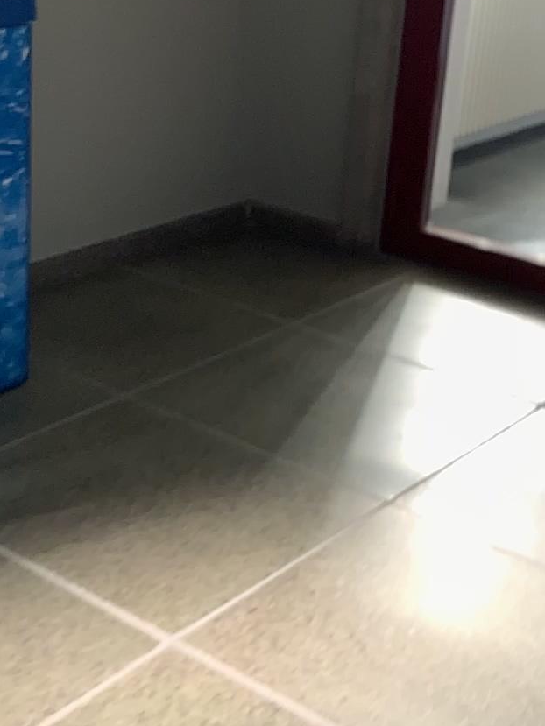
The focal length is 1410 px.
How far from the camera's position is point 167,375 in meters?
3.40

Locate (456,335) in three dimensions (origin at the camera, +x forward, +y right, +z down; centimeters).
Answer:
(379, 49, -7)

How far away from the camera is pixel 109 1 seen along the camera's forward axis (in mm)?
3879

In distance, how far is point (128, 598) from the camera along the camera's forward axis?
2518 mm

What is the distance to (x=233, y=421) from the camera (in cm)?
320

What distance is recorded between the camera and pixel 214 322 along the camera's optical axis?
374 centimetres

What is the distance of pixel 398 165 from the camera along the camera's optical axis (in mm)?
4265

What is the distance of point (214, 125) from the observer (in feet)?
14.5

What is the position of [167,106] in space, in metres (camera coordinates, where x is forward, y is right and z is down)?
(4.23, -0.32, -0.78)

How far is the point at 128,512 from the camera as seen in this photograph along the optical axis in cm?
279

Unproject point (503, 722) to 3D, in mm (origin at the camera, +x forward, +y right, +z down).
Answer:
(2274, 360, 566)

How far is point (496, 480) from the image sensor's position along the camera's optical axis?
9.96 feet
